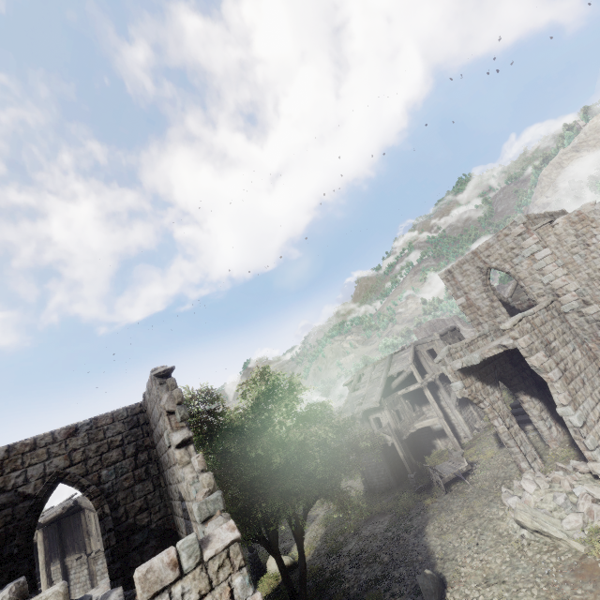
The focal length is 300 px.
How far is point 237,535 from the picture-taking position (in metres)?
5.45

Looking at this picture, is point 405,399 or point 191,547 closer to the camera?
point 191,547

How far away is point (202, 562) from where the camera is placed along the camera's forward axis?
508 centimetres

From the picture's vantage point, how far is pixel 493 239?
1748cm

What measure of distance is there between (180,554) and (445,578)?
11842mm

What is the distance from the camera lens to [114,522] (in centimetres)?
887

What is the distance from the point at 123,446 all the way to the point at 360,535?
1609cm

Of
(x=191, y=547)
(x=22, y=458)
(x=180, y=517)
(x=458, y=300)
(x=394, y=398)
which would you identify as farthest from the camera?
(x=394, y=398)

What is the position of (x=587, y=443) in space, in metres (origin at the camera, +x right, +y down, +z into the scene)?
(10.90, 5.46, 11.38)

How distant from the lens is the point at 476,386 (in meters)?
15.1

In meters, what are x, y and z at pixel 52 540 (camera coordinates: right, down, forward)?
(-15.55, 15.08, 18.81)

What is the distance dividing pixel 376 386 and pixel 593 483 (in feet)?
48.6

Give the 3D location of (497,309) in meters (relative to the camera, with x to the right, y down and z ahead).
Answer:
(11.88, 0.59, 18.06)

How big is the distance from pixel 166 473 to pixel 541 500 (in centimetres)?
1400

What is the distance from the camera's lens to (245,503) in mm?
11602

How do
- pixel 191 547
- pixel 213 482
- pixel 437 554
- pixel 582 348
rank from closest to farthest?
pixel 191 547 < pixel 213 482 < pixel 437 554 < pixel 582 348

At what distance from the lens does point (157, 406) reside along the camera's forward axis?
7973mm

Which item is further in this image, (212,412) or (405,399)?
(405,399)

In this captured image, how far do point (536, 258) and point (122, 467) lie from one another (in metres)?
20.7

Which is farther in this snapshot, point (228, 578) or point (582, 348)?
point (582, 348)

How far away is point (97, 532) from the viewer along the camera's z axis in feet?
57.0

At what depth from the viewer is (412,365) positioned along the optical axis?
2431 cm

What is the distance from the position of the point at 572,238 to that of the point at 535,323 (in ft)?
16.2
